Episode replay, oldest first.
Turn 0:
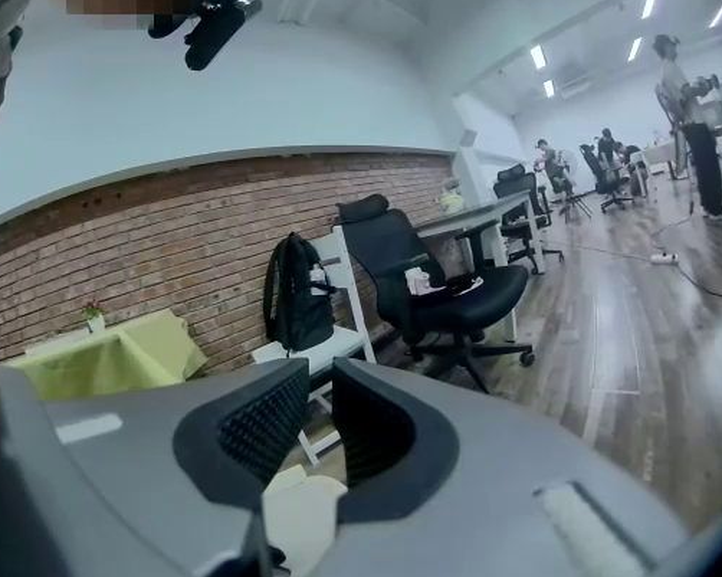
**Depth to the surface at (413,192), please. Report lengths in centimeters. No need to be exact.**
184 cm

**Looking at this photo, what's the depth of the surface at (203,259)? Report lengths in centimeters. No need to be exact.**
88 cm

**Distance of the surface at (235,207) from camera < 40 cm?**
Nope

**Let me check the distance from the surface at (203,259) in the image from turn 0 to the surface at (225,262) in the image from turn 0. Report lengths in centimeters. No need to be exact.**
11 cm

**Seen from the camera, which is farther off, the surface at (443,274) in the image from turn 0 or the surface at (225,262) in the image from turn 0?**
The surface at (443,274) in the image from turn 0

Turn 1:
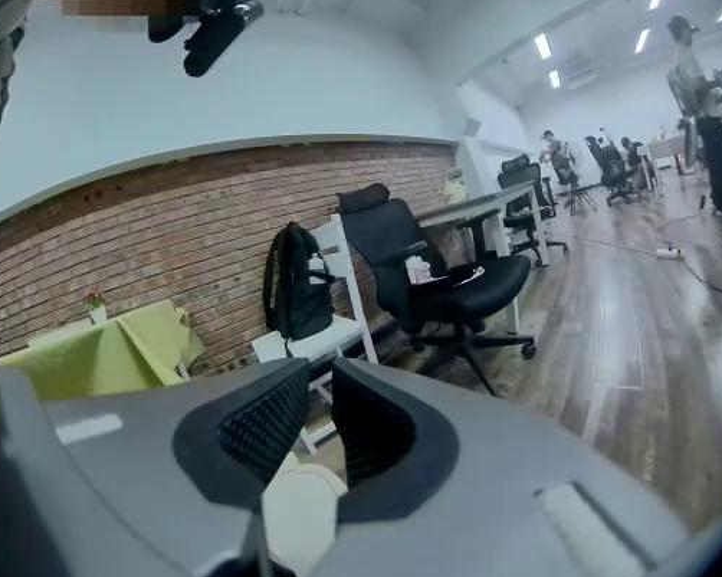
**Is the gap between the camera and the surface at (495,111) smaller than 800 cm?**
Yep

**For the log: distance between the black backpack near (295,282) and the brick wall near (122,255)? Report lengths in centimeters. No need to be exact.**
85 cm

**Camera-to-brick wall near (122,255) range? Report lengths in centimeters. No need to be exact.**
64 cm

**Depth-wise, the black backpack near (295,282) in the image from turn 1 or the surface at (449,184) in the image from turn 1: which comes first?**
The black backpack near (295,282) in the image from turn 1

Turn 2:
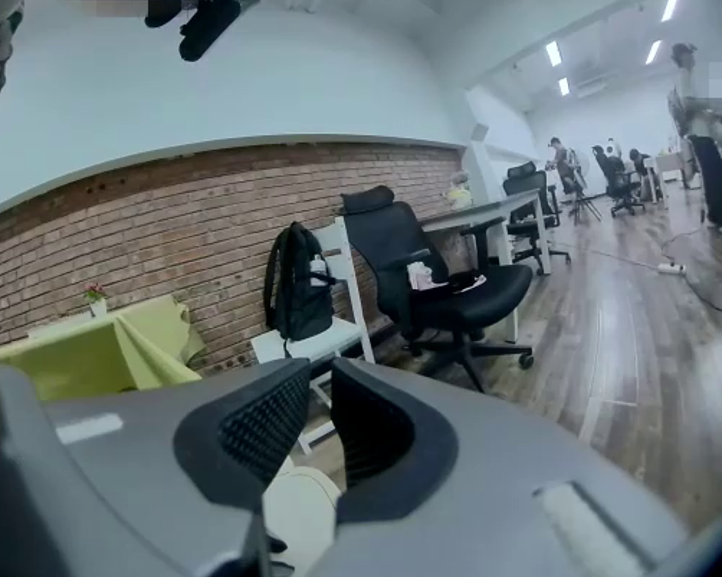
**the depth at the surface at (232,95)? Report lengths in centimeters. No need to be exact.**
74 cm

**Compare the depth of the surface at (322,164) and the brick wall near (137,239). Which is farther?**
The surface at (322,164)

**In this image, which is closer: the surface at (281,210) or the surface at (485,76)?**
The surface at (281,210)

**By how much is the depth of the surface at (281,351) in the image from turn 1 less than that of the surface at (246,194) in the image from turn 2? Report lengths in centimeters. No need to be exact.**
19 cm

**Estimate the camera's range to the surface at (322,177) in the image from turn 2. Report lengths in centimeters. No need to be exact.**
123 cm

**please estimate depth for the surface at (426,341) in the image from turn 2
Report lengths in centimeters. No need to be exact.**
120 cm

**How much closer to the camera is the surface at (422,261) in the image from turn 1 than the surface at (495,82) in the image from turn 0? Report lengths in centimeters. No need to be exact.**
192 cm

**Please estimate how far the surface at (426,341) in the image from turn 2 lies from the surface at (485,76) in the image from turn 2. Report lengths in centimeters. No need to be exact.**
283 cm

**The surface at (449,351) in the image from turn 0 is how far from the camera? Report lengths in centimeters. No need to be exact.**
104 cm

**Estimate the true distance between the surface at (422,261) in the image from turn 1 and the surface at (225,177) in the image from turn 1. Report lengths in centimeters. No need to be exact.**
113 cm

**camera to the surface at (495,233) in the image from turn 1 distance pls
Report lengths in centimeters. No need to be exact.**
99 cm

